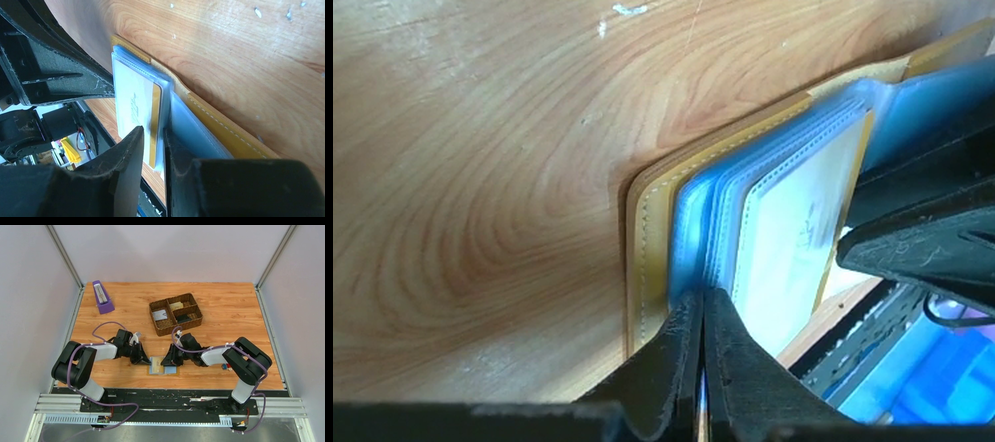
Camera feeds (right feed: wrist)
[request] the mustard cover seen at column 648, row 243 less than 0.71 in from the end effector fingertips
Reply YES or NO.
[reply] NO
